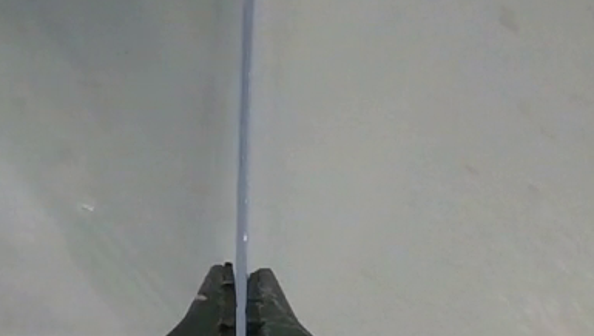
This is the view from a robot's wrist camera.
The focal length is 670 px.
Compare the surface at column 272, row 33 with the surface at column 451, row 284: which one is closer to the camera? I'd say the surface at column 272, row 33.
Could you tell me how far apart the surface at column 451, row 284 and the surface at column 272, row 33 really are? My estimate is 0.094m.
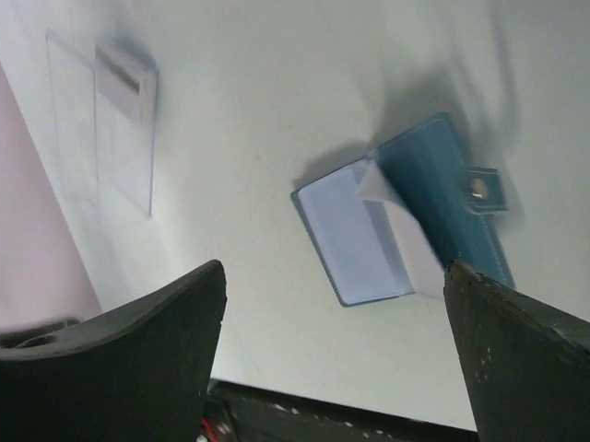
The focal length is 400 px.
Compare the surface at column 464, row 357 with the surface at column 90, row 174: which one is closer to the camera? I'd say the surface at column 464, row 357.
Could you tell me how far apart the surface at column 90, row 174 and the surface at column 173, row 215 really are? My estimate is 0.212m.
